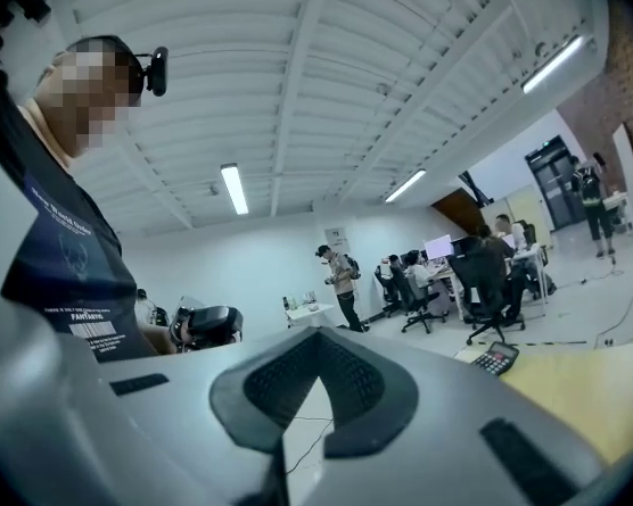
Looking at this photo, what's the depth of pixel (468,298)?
1.38m

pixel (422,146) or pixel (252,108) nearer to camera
pixel (252,108)

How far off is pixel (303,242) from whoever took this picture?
3.56m

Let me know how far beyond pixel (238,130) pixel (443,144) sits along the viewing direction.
0.91m

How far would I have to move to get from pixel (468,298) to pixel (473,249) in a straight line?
0.53m

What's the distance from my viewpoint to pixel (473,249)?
1.22m

